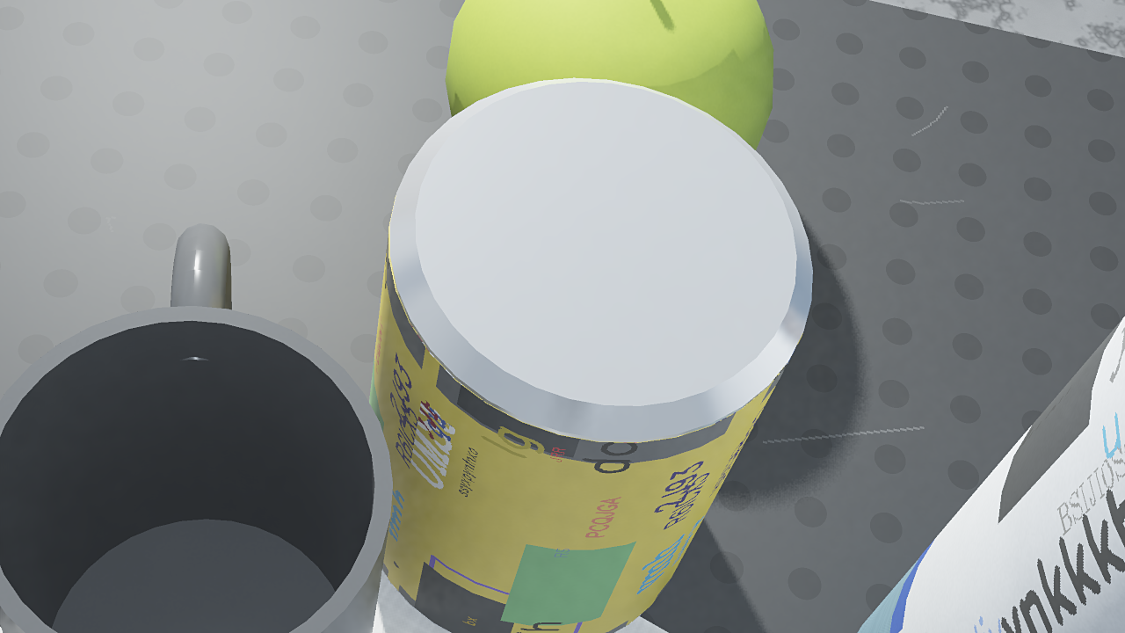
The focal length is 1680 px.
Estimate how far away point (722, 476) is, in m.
0.316
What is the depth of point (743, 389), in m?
0.277
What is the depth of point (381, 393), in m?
0.312
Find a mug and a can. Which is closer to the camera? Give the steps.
Mug: at (191, 475), depth ~ 34.2 cm
Can: at (574, 349), depth ~ 27.4 cm
Comparison: 27.4 < 34.2
Closer: can
